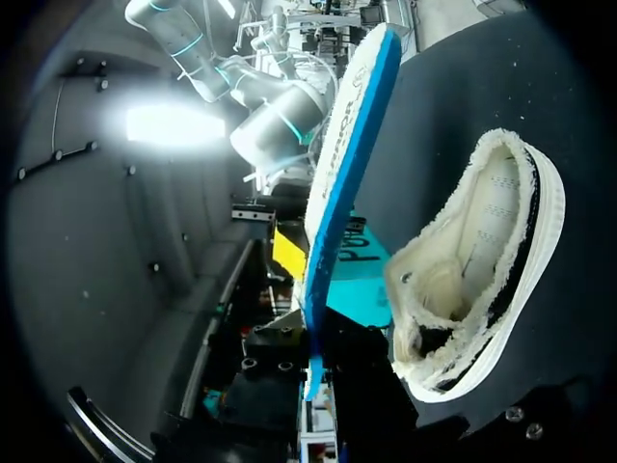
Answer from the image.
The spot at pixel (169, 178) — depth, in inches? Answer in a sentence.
The estimated depth of the spot at pixel (169, 178) from the camera is 99.5 in.
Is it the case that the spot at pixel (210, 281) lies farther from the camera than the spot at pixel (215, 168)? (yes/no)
No
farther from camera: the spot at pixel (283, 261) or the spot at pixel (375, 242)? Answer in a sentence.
Comparing the spot at pixel (375, 242) and the spot at pixel (283, 261), the more distant object is the spot at pixel (375, 242).
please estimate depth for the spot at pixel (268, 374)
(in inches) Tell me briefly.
The spot at pixel (268, 374) sits 2.5 in from the camera.
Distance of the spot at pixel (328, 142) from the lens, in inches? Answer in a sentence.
The distance from the camera to the spot at pixel (328, 142) comes out to 4.3 in.
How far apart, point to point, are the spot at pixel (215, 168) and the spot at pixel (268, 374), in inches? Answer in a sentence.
The spot at pixel (215, 168) and the spot at pixel (268, 374) are 194.5 in apart.
